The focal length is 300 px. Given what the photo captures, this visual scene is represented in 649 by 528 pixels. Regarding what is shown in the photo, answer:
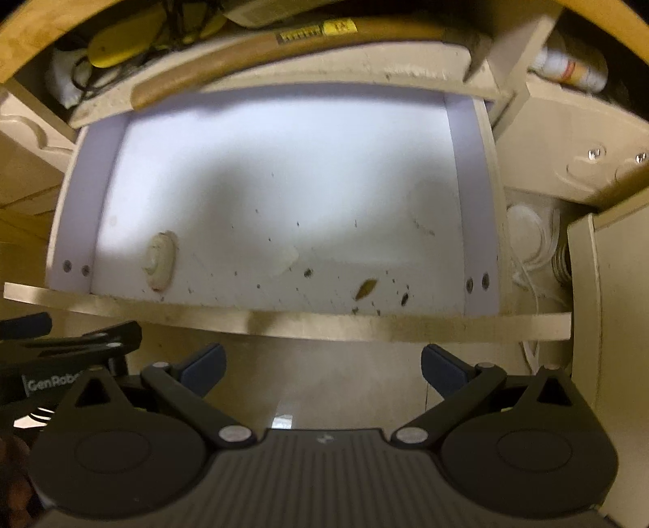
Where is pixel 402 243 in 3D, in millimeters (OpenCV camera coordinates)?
(72, -30, 270)

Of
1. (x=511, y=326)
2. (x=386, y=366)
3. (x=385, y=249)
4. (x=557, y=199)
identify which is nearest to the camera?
(x=511, y=326)

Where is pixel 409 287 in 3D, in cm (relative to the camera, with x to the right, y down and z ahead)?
(7.7, 1.0, 26.4)

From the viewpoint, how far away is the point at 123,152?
30.8 cm

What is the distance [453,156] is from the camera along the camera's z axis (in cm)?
28.0

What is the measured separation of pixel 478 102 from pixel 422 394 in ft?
1.016

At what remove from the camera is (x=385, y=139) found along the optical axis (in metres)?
0.286

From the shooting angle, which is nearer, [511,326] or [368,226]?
[511,326]

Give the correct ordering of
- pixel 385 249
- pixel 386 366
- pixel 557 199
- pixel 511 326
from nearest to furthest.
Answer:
pixel 511 326
pixel 385 249
pixel 386 366
pixel 557 199

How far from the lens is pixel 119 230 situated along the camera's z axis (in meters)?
0.292

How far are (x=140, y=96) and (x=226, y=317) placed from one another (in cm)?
20.5

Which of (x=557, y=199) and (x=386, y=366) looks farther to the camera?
(x=557, y=199)

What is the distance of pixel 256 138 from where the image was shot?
296 mm

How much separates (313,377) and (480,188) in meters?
0.242

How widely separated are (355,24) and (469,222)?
20.2 centimetres

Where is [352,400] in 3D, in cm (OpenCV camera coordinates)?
(3.0, 13.1, 29.9)

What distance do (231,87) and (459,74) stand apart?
0.199m

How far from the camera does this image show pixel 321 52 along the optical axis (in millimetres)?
205

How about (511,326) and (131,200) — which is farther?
(131,200)

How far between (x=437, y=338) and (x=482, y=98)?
218 mm

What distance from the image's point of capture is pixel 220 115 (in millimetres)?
304

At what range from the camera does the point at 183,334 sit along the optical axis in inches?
12.31

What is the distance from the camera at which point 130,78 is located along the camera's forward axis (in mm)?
223
